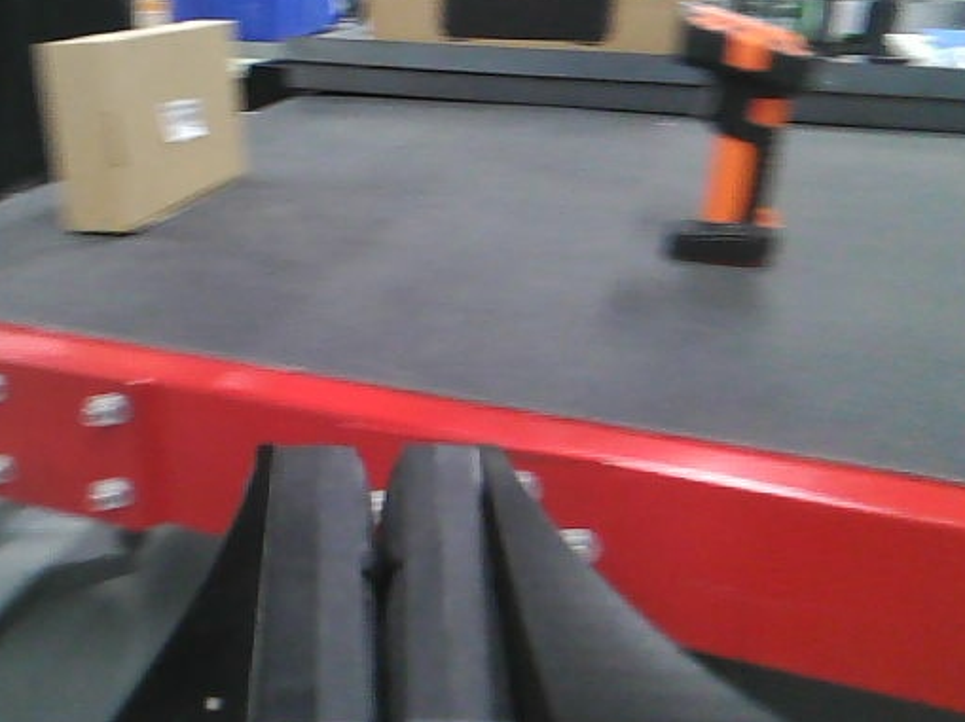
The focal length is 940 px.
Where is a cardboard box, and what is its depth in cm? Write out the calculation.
Position in the image: (143, 124)
Opposite edges: (132, 32), (158, 219)
Apparent size = √((158 - 132)² + (219 - 32)²) = 189 px
Physical size ≈ 15.3 cm
Distance from the camera = focal length · physical size / apparent size = 940 · 15.3 / 189 = 76.1 cm
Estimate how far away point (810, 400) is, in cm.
49.2
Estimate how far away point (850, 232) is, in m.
0.769
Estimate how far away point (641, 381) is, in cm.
50.5
